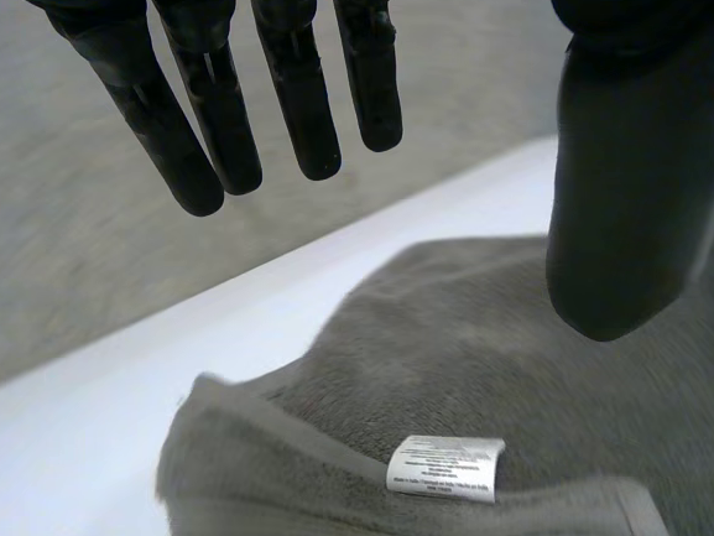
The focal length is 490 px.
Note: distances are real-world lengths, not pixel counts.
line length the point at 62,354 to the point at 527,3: 39.2 inches
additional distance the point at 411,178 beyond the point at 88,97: 9.7 inches
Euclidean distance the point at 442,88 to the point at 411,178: 6.8 inches
